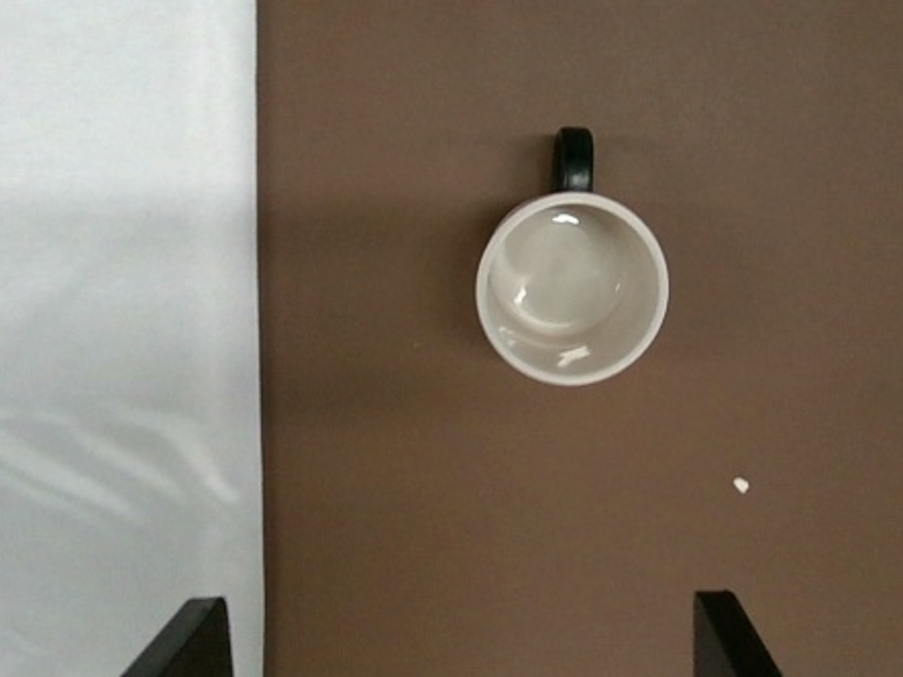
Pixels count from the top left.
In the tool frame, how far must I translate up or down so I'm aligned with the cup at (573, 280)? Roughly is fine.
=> The up/down move of the end effector in its own frame that lines it up with the cup at (573, 280) is 0.05 m up.
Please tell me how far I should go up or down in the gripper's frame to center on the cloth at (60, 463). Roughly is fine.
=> For the arm to point straight at the cloth at (60, 463), its up/down shift in the tool frame is 0.07 m down.
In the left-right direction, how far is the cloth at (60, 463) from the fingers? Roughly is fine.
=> Something like 0.27 m to the left.
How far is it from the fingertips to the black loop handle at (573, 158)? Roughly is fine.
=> The fingertips are 0.30 m from the black loop handle at (573, 158).
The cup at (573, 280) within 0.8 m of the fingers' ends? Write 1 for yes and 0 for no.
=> 1
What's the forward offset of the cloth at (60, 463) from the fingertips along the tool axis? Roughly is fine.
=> 0.32 m ahead.
